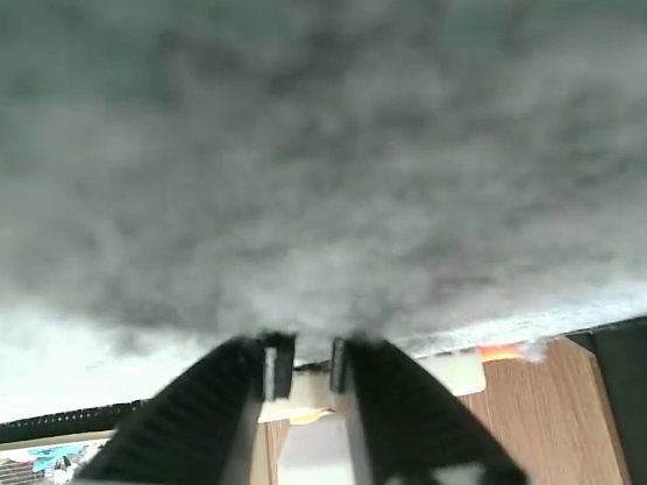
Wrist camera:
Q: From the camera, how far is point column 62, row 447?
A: Approx. 42.0 cm.
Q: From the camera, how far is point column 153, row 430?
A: Approx. 9.0 cm.
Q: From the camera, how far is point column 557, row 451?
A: Approx. 70.7 cm.
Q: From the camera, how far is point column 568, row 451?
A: Approx. 70.5 cm.
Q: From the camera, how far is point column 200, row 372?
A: Approx. 10.7 cm.
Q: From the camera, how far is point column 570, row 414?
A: Approx. 70.9 cm.
